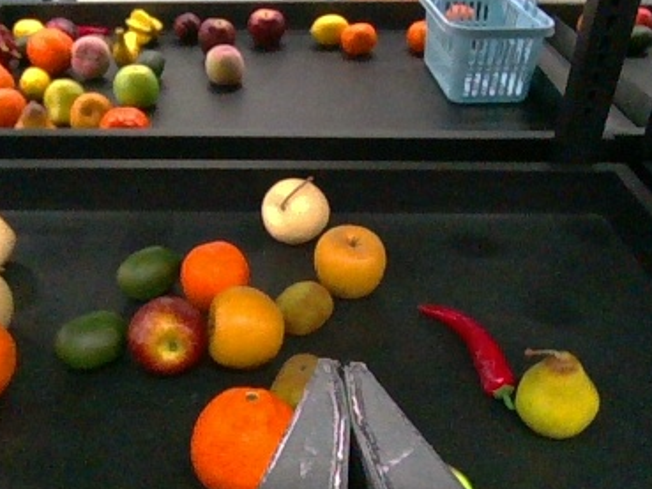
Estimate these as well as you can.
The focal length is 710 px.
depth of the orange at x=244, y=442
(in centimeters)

~58.0 centimeters

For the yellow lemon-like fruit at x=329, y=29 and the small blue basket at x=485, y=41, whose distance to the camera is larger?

the yellow lemon-like fruit

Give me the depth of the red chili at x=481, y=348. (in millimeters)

~768 millimeters

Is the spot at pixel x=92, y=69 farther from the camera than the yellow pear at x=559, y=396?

yep

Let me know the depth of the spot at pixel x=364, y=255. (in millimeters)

~843 millimeters

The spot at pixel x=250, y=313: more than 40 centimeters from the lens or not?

yep

